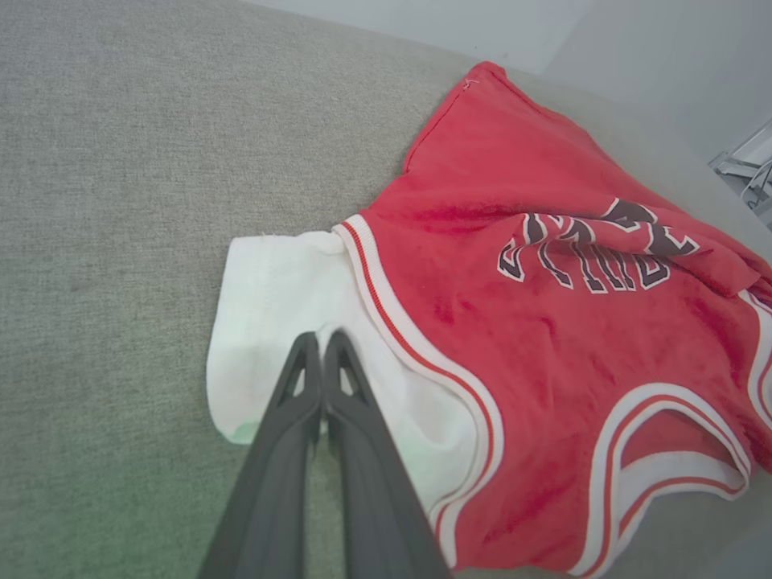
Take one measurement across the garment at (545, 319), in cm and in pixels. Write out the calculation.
Actual size: about 22.5 cm
Endpoints: (420, 133), (663, 494)
Size in the image = sqrt((663 - 420)^2 + (494 - 133)^2) = 435 px
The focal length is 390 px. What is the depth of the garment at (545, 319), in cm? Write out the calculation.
Distance = focal length * actual size / size in the image = 390 * 22.5 / 435 = 20.2 cm
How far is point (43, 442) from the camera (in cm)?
11.6
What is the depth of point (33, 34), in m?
0.205
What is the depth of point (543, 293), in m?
0.192
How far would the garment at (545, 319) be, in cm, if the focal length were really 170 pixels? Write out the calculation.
Distance = focal length * actual size / size in the image = 170 * 22.5 / 435 = 8.8 cm
